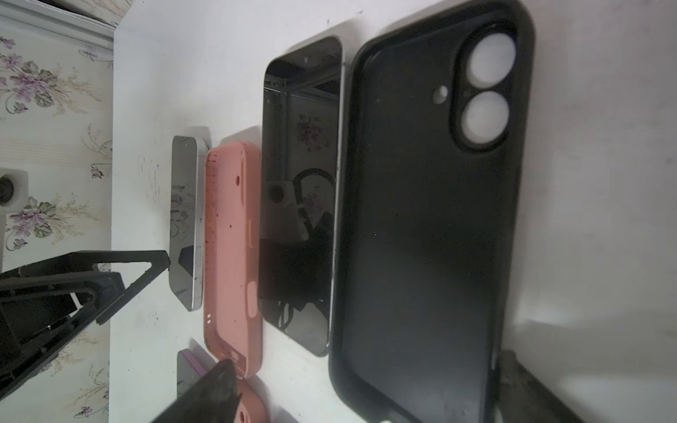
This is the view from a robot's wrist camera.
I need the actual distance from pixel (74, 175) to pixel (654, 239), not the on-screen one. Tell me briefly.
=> Around 31.1 inches.
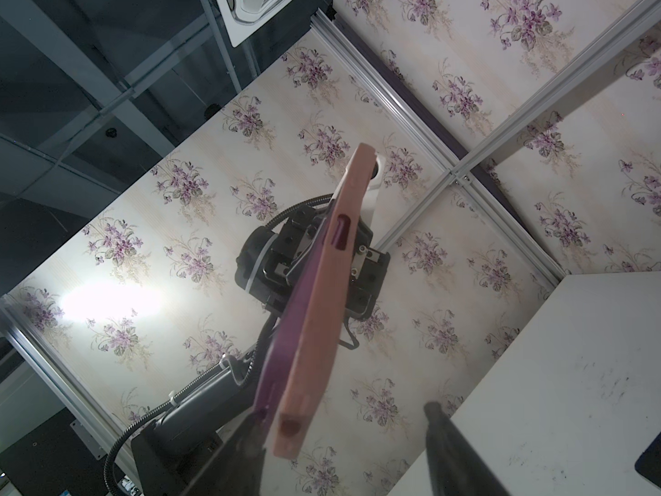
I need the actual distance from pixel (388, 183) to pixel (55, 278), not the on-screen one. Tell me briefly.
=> Around 33.8 inches.
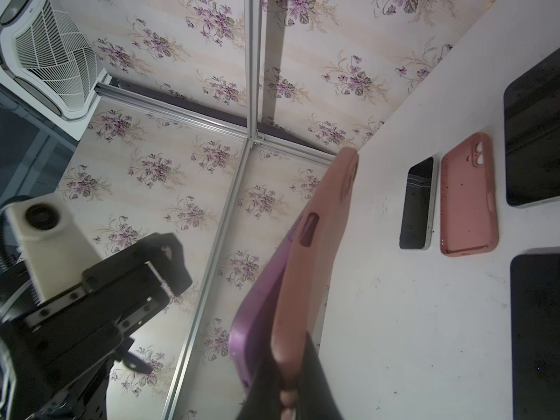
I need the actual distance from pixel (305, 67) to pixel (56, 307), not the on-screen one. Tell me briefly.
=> Around 25.9 inches.
